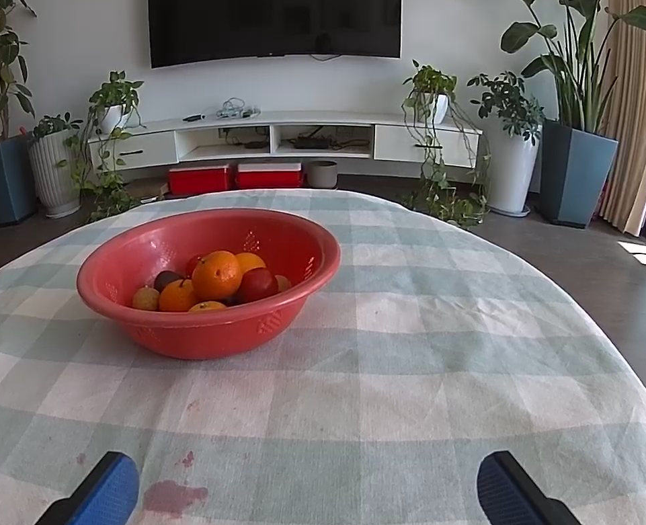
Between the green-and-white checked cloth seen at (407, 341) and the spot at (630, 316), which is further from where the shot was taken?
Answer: The spot at (630, 316) sits farther back.
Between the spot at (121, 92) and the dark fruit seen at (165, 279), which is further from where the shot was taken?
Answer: The spot at (121, 92) sits farther back.
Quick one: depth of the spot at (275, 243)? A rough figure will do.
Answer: The camera is 37 cm from the spot at (275, 243).
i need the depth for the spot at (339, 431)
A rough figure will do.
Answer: 22 cm from the camera.
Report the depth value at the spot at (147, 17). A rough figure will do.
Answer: Maybe 190 cm.
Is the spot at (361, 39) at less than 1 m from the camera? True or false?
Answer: False.
